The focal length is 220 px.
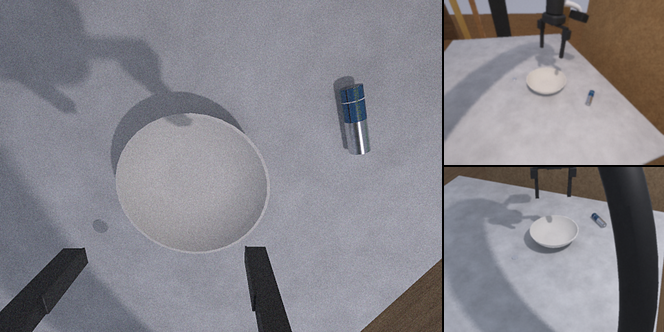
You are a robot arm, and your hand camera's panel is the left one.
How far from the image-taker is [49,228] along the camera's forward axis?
0.30 meters

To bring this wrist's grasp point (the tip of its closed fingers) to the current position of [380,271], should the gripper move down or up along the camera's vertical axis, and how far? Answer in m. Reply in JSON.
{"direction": "down", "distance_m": 0.101}

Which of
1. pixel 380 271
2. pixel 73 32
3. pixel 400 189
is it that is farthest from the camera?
pixel 380 271

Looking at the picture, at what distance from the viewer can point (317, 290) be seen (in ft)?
1.07

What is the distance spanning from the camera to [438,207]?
274 mm

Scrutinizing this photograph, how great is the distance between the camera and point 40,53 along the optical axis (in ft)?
0.73

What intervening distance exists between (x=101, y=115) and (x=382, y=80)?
30.1 cm

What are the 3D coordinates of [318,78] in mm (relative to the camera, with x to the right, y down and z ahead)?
(100, -89, 227)

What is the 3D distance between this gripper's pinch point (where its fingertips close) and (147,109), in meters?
0.17

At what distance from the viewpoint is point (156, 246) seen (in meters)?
0.30

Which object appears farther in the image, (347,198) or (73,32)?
(347,198)

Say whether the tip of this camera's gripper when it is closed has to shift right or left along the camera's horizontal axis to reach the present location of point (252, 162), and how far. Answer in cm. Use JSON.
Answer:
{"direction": "right", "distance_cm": 6.3}

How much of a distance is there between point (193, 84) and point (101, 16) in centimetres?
10.6

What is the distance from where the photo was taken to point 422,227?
11.20 inches

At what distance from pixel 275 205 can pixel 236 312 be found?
0.20 metres

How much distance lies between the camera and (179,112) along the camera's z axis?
0.24 metres

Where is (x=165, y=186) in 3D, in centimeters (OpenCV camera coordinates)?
(-6.8, 2.6, 26.8)

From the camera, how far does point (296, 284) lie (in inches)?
12.68

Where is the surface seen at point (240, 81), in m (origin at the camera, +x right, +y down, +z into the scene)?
(0.021, -0.087, 0.229)

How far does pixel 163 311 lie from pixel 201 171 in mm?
247

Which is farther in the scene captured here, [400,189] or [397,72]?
[400,189]

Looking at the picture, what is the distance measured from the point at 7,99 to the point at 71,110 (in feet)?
0.23

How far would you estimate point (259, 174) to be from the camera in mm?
232

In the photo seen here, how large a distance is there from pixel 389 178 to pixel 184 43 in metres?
0.28

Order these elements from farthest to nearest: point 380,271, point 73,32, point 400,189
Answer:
point 380,271
point 400,189
point 73,32

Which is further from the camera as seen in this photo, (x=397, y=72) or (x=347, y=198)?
(x=347, y=198)

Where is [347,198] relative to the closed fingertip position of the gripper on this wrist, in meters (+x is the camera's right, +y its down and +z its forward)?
(0.187, -0.007, 0.153)
